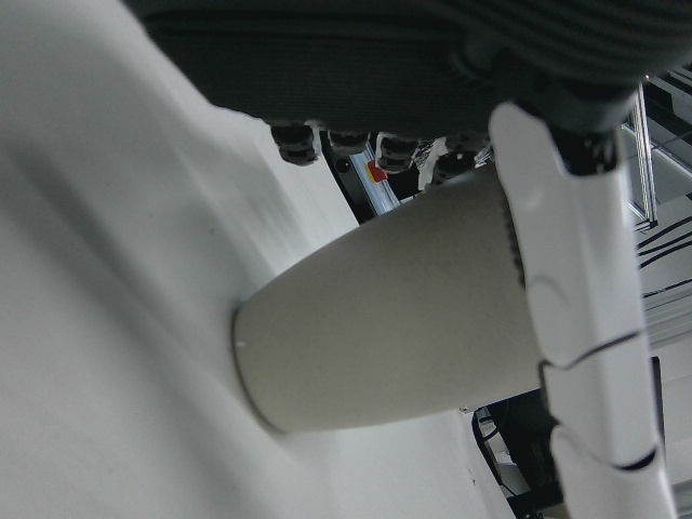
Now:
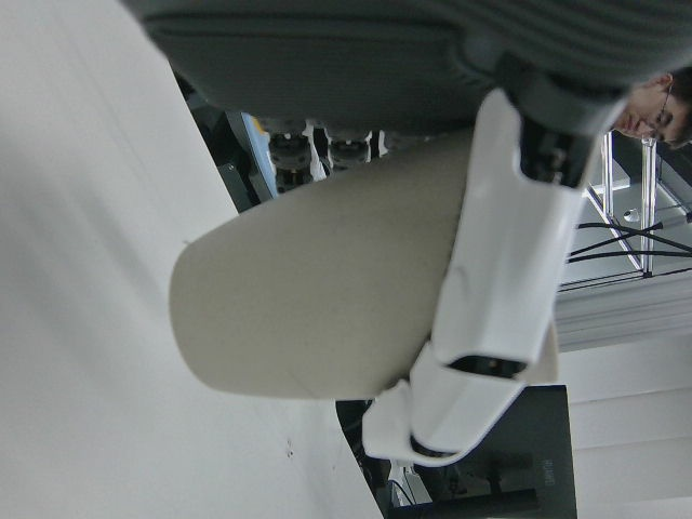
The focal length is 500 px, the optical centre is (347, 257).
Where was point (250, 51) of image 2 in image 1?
on the gripper
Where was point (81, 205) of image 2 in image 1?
hidden
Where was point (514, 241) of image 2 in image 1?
moved
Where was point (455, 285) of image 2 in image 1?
moved
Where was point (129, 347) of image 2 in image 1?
hidden
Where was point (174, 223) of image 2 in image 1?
hidden
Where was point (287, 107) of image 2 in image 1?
on the gripper
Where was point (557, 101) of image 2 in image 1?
on the gripper
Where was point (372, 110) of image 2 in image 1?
on the gripper
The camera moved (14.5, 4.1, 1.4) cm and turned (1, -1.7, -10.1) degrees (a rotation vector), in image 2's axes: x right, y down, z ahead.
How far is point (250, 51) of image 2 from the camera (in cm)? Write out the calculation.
Match in image 1: it moves with the camera, so can't triangulate
Depth by eye ≈ 8.4 cm
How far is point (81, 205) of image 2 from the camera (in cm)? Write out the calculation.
Match in image 1: hidden, so can't triangulate
Depth by eye ≈ 29.7 cm
